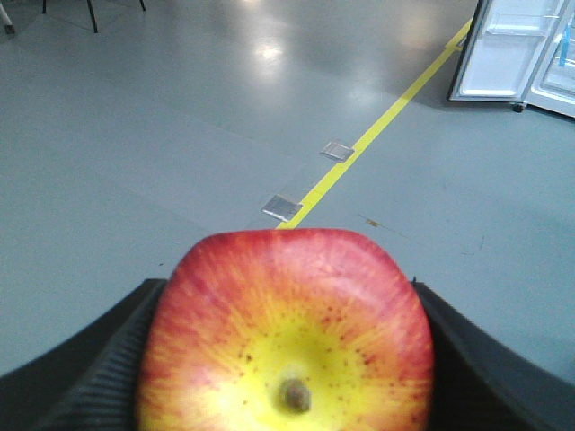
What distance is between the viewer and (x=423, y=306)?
0.10 m

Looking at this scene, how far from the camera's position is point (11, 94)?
2.18 metres

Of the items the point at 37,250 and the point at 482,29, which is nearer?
the point at 37,250

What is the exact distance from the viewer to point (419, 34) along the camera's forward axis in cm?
310.5

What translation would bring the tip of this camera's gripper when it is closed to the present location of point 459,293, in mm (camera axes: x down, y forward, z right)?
(264, 1294, 542)

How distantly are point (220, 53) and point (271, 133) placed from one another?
91.4 cm

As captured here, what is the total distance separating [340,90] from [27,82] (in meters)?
1.62

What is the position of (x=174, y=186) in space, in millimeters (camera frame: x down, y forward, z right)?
(-55, 1728, -440)

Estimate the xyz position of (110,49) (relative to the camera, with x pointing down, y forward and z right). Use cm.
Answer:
(-88.8, 263.6, -104.2)

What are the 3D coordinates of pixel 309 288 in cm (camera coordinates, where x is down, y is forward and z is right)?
(2.1, 10.5, 0.5)

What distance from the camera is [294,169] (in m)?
1.85

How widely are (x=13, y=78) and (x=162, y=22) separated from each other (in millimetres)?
1056

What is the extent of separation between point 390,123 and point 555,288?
1.05 metres

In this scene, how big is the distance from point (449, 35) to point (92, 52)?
2325mm

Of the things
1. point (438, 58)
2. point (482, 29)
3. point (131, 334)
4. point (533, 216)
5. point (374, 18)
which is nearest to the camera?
point (131, 334)

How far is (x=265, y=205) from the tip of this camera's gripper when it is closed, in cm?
155.9

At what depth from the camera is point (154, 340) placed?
0.279ft

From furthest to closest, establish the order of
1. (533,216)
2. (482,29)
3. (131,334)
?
(482,29), (533,216), (131,334)

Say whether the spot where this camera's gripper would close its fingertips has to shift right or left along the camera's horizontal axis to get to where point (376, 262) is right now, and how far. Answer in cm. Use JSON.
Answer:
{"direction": "right", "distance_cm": 2.3}

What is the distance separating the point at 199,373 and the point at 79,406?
1.41 inches

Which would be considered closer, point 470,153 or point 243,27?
point 470,153

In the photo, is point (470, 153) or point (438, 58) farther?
point (438, 58)

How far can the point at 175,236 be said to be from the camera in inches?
60.17

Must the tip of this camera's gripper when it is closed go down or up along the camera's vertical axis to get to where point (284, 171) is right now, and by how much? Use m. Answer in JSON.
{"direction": "up", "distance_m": 0.148}

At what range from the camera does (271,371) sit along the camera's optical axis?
10.2cm

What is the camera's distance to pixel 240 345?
0.326 ft

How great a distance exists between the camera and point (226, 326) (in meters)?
0.10
